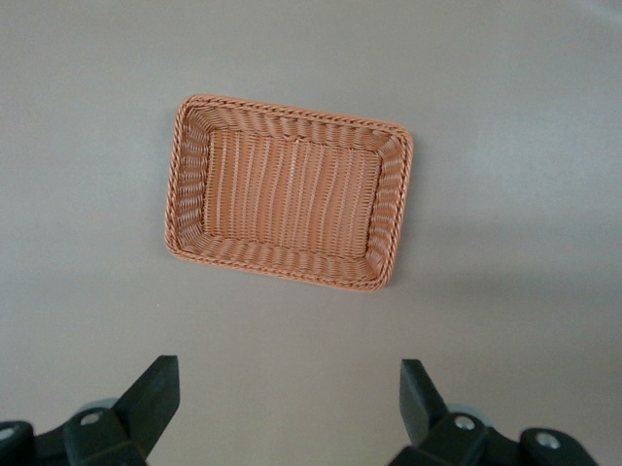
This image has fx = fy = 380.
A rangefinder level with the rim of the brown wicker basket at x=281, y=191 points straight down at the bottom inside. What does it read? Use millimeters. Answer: 59
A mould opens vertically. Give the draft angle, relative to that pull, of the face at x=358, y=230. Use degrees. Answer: 89
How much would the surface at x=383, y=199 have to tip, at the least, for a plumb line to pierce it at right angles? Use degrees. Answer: 66
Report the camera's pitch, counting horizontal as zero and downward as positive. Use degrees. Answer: 82
